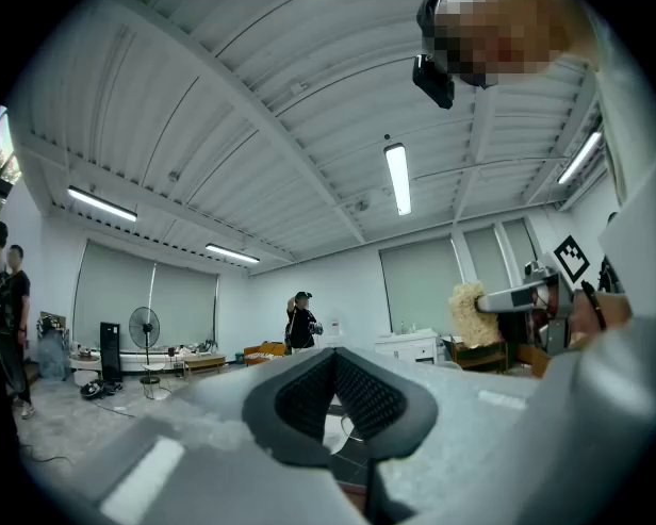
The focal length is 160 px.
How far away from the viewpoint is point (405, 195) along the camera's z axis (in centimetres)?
170.0

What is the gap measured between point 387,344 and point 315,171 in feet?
8.405

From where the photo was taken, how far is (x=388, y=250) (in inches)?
126.29

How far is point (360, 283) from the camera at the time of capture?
10.533ft

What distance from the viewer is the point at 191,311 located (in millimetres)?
3098

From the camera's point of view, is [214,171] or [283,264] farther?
[283,264]

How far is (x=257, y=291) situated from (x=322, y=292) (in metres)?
2.166

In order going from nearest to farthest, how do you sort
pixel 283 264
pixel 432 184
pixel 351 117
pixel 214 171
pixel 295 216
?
pixel 351 117 → pixel 214 171 → pixel 432 184 → pixel 295 216 → pixel 283 264

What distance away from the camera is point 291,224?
8.871 ft

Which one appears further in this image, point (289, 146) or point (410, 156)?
point (410, 156)

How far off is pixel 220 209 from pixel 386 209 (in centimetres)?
255.4

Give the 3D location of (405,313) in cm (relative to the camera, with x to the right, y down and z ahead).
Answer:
(144.3, 95.4, 275.2)

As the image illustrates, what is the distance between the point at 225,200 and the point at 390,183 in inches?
88.54

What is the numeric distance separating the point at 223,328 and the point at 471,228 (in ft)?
19.889

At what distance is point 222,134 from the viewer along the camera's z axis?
1093 millimetres

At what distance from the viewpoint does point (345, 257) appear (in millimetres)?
3496

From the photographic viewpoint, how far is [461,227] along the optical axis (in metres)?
2.497

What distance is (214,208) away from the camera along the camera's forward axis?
6.663 ft

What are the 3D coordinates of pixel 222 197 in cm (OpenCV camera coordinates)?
(-143.3, -88.7, 186.8)

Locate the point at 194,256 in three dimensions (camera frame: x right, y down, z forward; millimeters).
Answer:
(-3325, -173, 3328)

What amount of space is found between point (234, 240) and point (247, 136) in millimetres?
1841

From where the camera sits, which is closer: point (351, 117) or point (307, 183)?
point (351, 117)

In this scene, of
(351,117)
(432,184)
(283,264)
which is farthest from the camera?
(283,264)
